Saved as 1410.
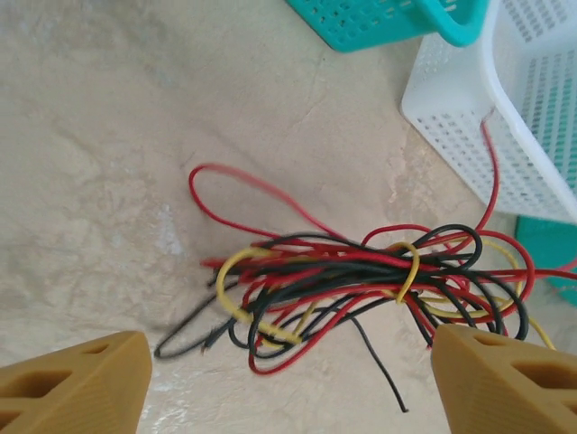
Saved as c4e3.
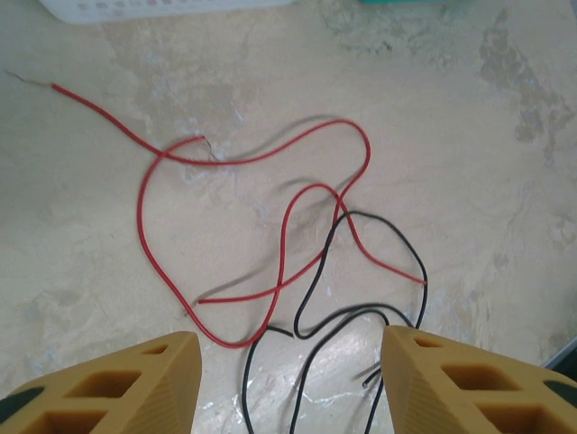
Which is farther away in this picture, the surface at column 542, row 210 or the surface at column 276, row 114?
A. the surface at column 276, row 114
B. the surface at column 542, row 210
B. the surface at column 542, row 210
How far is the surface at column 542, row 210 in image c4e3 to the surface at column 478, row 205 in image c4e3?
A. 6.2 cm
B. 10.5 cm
B. 10.5 cm
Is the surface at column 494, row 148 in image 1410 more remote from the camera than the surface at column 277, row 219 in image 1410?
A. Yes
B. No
A. Yes
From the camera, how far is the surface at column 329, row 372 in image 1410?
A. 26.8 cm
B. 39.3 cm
A. 26.8 cm
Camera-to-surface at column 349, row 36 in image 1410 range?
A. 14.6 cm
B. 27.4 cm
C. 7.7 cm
B. 27.4 cm
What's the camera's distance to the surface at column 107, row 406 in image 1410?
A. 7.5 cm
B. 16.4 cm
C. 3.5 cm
A. 7.5 cm
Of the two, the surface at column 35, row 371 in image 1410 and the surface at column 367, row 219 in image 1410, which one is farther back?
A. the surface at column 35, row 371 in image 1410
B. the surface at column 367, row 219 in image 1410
B. the surface at column 367, row 219 in image 1410
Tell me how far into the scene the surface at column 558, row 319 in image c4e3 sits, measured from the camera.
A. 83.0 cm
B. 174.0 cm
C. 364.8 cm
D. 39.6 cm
D. 39.6 cm
